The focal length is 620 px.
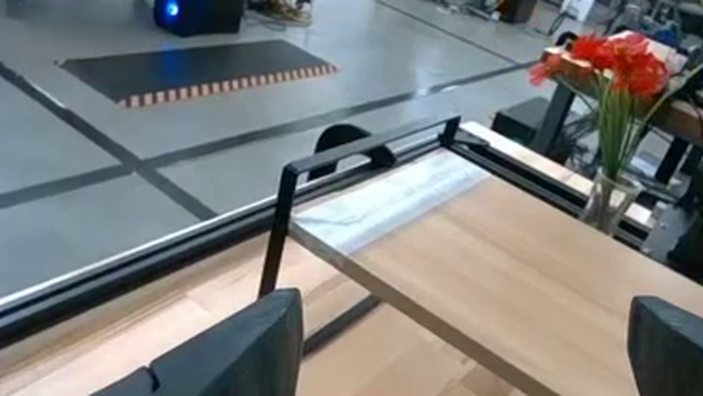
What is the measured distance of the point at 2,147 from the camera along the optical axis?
2.149 metres

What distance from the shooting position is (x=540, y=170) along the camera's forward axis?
34.31 inches

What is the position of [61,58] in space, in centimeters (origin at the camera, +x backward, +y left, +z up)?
(-283.1, 124.0, 60.3)

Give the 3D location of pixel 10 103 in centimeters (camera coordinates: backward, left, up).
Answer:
(-240.9, 123.7, 34.3)

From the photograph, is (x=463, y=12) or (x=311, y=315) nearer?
(x=311, y=315)

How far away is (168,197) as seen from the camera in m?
2.115

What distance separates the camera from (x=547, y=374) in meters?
0.301

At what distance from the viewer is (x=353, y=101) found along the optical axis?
326.7cm

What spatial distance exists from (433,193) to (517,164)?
460 millimetres

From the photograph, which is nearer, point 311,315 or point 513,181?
point 311,315

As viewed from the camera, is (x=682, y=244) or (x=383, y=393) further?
(x=682, y=244)

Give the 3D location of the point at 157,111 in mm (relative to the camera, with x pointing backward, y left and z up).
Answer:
(-2635, 783, 352)

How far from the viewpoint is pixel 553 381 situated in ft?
0.976

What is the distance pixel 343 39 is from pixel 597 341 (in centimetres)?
395.4

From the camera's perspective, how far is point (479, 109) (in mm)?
3611

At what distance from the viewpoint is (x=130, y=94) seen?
270.7cm

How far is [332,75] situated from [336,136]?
2.822 meters

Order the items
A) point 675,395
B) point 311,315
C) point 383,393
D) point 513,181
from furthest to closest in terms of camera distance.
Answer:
point 513,181
point 311,315
point 383,393
point 675,395

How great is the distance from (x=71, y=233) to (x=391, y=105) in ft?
6.263

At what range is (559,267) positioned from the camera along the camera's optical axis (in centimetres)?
39.9

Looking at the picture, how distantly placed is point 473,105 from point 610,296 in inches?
132.88

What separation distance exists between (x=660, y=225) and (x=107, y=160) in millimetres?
1898

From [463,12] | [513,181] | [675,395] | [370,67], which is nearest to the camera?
[675,395]
